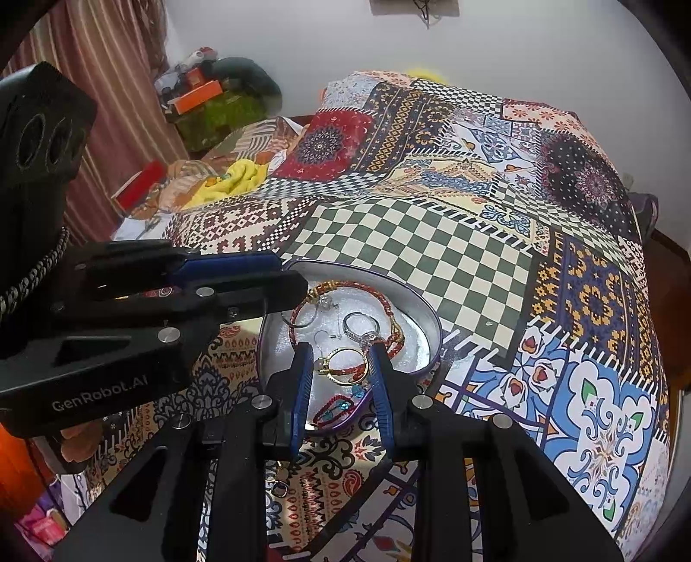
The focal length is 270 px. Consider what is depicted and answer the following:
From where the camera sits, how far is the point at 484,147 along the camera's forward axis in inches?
15.49

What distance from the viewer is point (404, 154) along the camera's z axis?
0.438 metres

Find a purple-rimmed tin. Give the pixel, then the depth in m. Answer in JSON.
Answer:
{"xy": [416, 298], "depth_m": 0.147}

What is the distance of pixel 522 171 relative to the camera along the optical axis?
14.48 inches

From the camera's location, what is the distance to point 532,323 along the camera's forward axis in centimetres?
15.0

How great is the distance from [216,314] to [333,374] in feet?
0.234

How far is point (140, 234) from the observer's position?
638mm

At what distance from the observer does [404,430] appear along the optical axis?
7.0cm

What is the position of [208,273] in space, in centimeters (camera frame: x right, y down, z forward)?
(-6.2, -0.6, 11.8)

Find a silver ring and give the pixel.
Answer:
(359,322)

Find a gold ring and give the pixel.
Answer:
[341,368]

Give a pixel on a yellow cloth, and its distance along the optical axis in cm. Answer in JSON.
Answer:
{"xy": [233, 181], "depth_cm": 53.6}

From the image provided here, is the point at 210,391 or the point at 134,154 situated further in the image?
the point at 134,154

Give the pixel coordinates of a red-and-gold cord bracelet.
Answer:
(346, 285)

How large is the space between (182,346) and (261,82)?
1.746 meters

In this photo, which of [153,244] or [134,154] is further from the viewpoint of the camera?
[134,154]

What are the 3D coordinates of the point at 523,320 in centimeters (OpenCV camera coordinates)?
(13.1, 2.4, 15.3)

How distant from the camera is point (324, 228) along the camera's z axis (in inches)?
9.51

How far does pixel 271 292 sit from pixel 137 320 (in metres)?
0.058

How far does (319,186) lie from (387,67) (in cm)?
114.3

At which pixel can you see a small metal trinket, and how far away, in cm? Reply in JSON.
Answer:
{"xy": [281, 486], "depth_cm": 11.4}

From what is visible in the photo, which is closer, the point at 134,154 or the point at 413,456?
the point at 413,456

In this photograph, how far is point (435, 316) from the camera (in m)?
0.139
